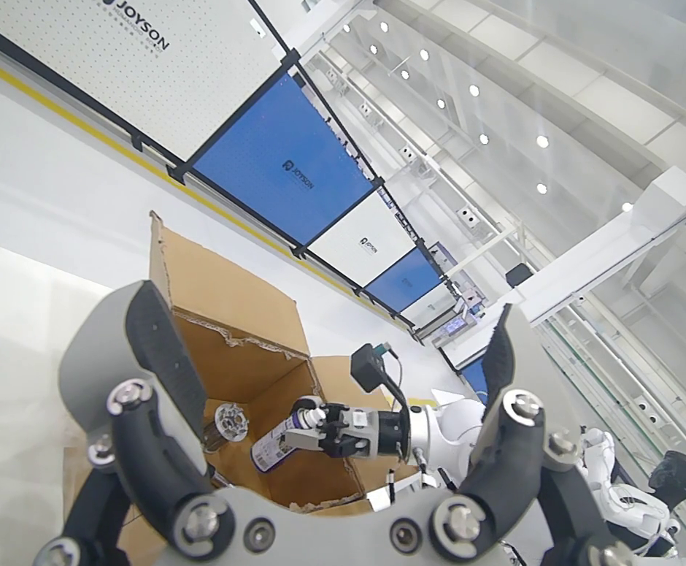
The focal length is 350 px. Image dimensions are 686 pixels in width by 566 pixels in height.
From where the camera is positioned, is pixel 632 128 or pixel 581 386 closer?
pixel 632 128

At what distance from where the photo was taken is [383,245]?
13.062 ft

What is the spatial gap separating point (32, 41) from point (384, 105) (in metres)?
8.716

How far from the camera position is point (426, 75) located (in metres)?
9.245

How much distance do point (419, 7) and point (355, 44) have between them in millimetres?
2103

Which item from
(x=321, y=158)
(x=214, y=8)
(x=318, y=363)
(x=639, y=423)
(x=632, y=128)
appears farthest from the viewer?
(x=639, y=423)

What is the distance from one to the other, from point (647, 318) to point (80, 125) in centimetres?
1001.7

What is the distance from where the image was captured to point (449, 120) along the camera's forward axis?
9.021 m

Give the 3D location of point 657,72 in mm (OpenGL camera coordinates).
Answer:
(5448, 3659, -5732)

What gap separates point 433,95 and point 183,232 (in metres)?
9.151

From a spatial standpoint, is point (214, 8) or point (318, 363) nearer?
point (318, 363)

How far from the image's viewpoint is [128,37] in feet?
5.615

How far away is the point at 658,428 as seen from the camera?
7.035 metres

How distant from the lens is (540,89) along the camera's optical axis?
289.00 inches

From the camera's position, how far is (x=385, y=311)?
534.1 centimetres

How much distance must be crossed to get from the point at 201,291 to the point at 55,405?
0.205 m

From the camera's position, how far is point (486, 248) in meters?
7.994

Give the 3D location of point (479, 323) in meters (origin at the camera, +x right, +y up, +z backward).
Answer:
(2.677, -0.785, -6.855)

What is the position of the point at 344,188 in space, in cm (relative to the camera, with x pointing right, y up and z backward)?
(1.3, 84.1, -310.5)

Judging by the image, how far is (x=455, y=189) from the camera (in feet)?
27.734

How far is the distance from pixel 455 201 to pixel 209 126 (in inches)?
288.57

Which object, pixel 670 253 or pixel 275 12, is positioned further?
pixel 275 12

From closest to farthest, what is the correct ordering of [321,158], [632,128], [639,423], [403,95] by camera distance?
[321,158] < [632,128] < [639,423] < [403,95]
